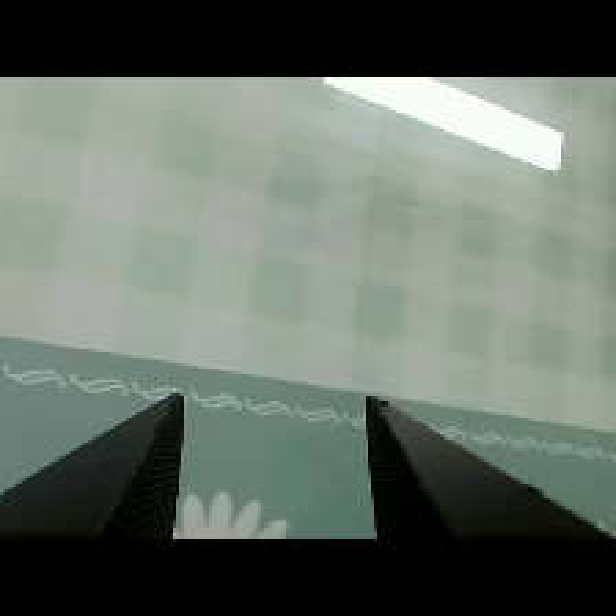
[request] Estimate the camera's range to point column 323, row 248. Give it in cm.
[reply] Approximately 44 cm
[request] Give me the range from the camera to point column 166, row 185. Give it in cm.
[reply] Approximately 40 cm
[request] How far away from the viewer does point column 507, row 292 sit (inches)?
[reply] Approximately 20 in
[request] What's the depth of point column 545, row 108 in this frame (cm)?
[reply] Approximately 55 cm
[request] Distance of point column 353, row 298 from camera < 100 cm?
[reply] Yes
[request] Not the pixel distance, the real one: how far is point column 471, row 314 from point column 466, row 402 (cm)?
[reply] Approximately 6 cm
